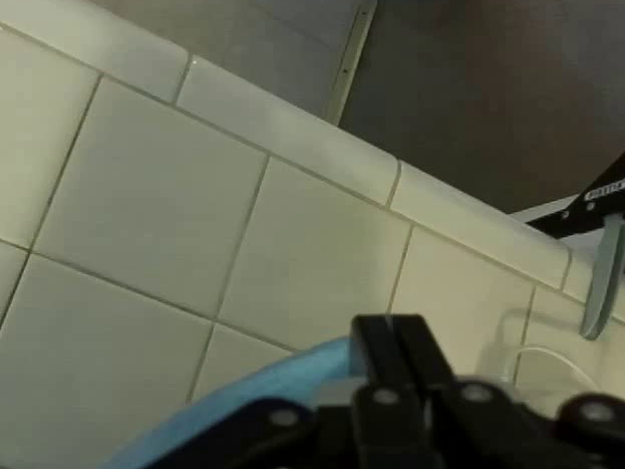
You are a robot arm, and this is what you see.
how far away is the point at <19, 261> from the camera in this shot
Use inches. 15.3 inches.
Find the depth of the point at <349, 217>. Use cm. 49.0 centimetres.
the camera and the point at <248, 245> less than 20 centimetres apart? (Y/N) N.
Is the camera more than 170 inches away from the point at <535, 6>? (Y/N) N.
